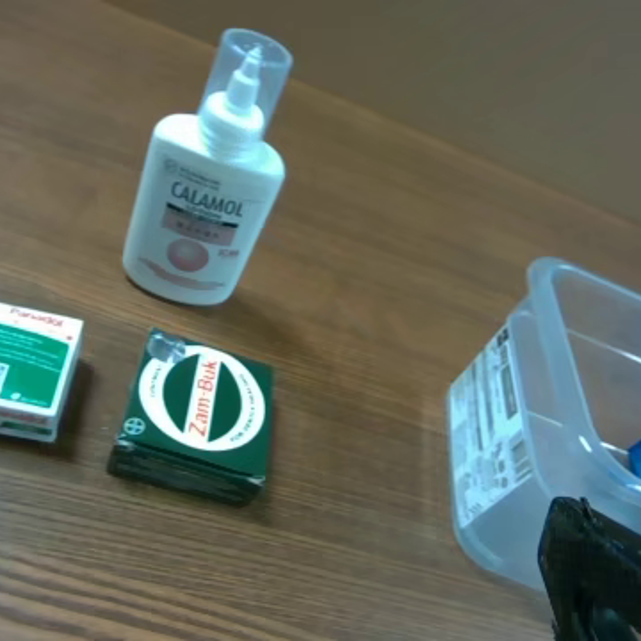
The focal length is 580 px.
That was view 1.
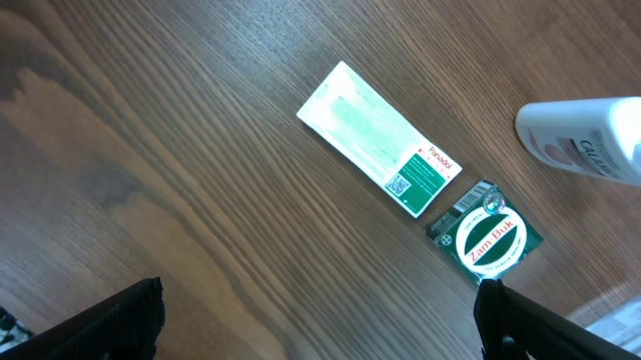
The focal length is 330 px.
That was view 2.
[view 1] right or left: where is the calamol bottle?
Left.
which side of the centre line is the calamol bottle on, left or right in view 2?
Right.
